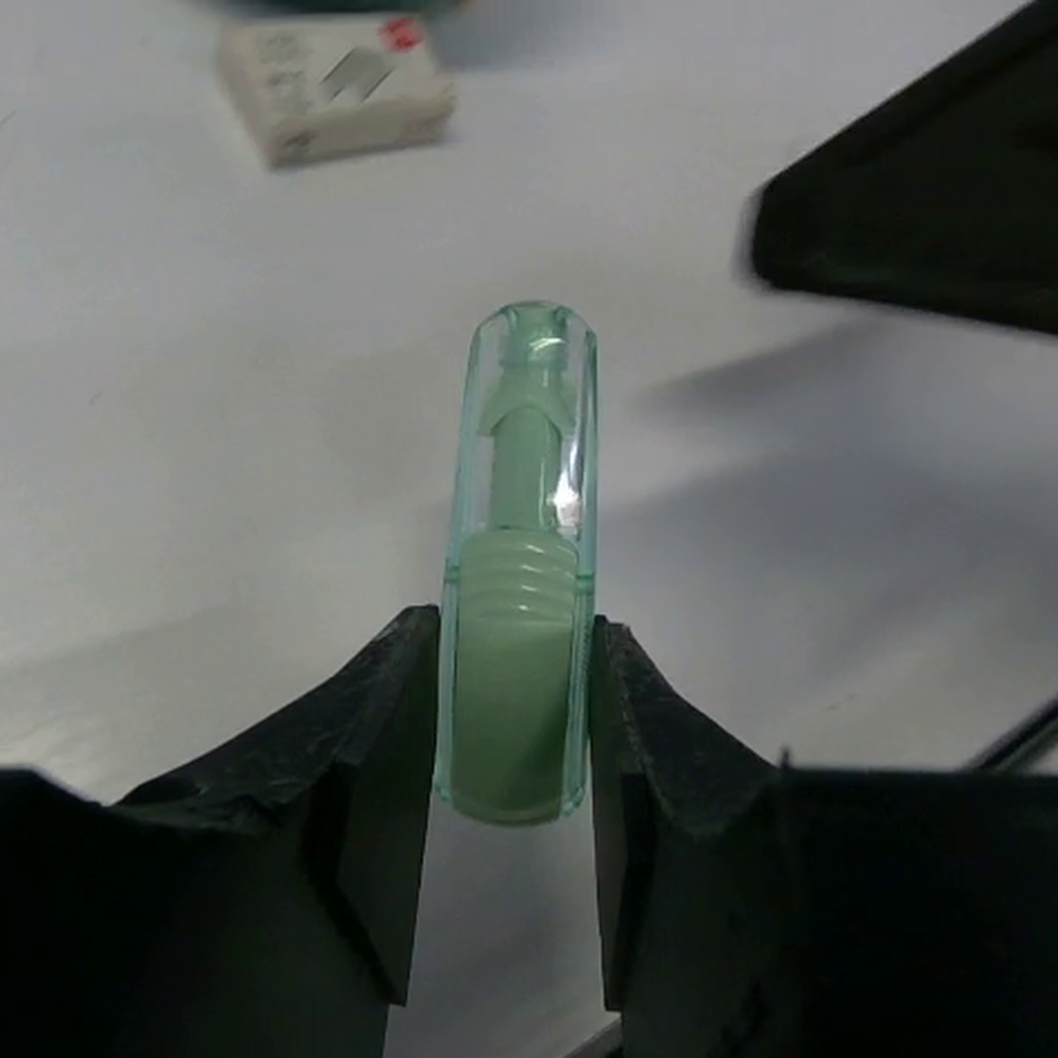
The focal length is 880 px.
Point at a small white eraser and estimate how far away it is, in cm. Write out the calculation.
Position in the image: (321, 87)
Edge pixels: (232, 100), (438, 66)
Size in the image = sqrt((438 - 232)^2 + (100 - 66)^2) = 209 px
True size ≈ 5.5 cm
Distance = focal length * true size / size in the image = 880 * 5.5 / 209 = 23.2 cm
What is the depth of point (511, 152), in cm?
25.9
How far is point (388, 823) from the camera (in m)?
0.091
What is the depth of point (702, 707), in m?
0.223
